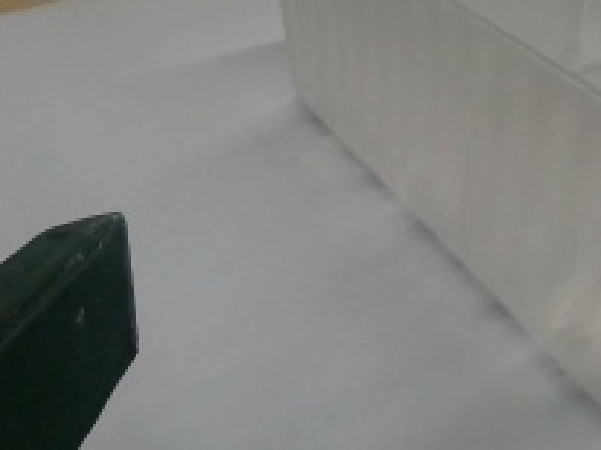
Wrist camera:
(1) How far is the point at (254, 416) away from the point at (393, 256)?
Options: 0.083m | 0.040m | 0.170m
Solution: 0.083m
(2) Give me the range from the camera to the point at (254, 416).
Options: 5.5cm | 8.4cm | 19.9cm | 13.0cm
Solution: 19.9cm
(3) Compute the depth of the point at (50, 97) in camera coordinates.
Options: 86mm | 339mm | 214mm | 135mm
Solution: 339mm
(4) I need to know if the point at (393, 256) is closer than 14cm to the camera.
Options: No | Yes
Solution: No
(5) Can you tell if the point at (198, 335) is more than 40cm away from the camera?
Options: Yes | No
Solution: No
